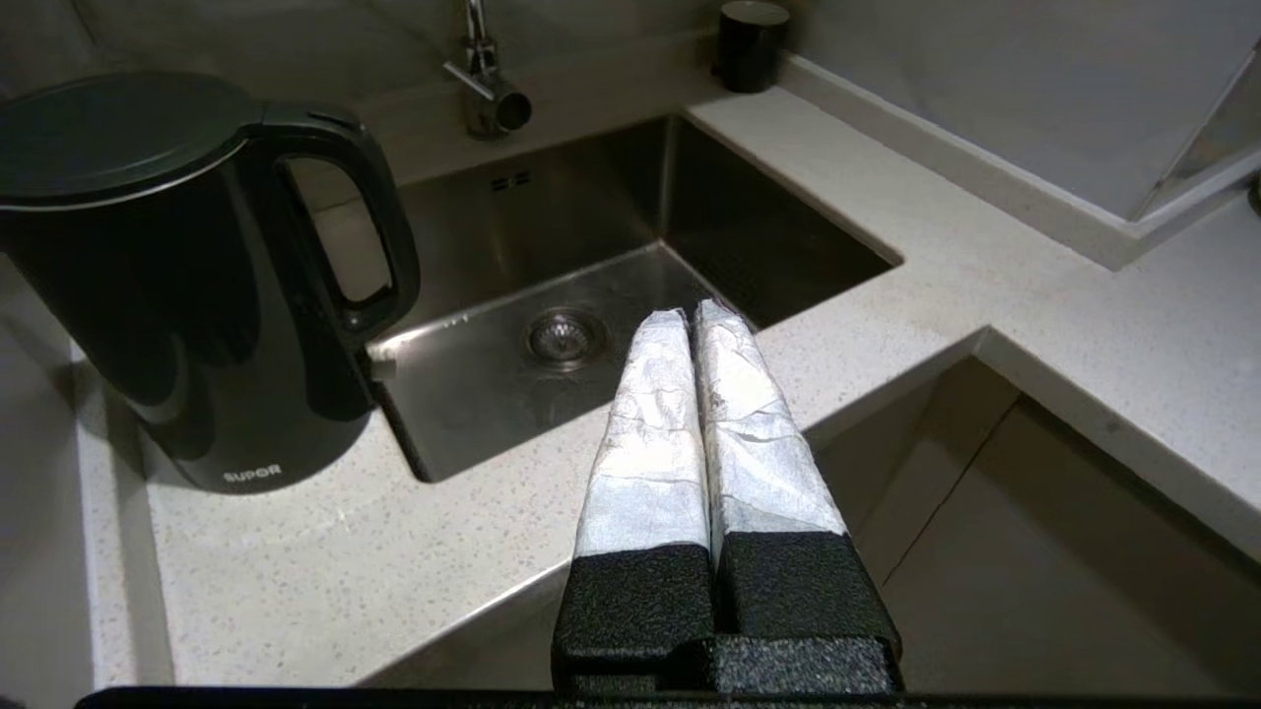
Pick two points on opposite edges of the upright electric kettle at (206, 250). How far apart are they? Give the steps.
Physical size ≈ 18.4 cm
Endpoints: (83, 350), (362, 125)
Size in the image = √((362 - 83)² + (350 - 125)²) = 358 px
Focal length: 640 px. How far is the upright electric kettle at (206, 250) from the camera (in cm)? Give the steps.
Depth = focal length × physical size / size in the image = 640 × 18.4 / 358 = 32.9 cm
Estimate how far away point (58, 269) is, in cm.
28.7
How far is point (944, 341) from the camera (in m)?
0.54
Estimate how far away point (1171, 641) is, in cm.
55.5
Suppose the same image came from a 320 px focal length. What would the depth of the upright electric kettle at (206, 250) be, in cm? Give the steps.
Depth = focal length × physical size / size in the image = 320 × 18.4 / 358 = 16.4 cm
